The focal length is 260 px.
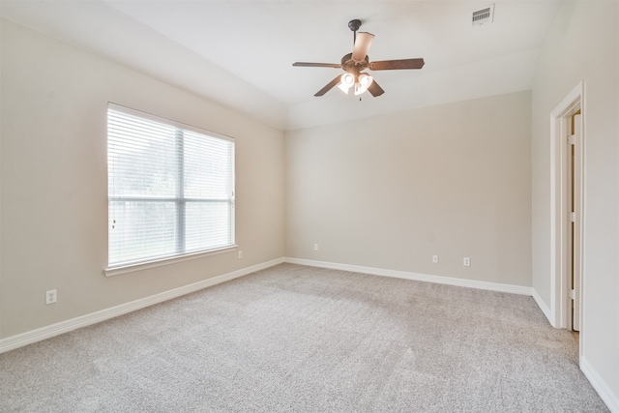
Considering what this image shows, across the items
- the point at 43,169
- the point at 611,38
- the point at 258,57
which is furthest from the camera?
the point at 258,57

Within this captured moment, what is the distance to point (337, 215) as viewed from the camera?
16.1ft

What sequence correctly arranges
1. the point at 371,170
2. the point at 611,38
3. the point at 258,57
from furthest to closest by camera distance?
the point at 371,170 > the point at 258,57 > the point at 611,38

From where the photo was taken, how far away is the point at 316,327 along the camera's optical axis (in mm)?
2592

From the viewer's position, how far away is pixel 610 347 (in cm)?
153

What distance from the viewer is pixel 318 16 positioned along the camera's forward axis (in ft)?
8.24

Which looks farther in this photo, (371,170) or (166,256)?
(371,170)

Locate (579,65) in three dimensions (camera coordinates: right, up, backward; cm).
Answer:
(205, 107, -198)

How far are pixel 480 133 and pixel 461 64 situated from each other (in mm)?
983

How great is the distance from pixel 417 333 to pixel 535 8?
318cm

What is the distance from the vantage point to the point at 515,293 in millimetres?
3500

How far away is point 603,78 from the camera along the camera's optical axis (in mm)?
1659

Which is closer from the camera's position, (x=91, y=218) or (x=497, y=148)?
(x=91, y=218)

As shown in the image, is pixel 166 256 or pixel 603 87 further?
pixel 166 256

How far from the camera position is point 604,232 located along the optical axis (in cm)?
160

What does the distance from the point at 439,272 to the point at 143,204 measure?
13.7 ft

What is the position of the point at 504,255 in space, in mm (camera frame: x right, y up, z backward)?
(2675, -677, -3592)

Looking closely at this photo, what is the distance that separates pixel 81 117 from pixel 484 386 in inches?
160

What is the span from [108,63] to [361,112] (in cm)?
348

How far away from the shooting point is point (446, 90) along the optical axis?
12.3 ft

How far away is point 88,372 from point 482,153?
483 centimetres

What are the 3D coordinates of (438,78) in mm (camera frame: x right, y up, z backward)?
(1793, 1772, -3633)

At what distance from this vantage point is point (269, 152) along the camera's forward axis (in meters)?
5.04
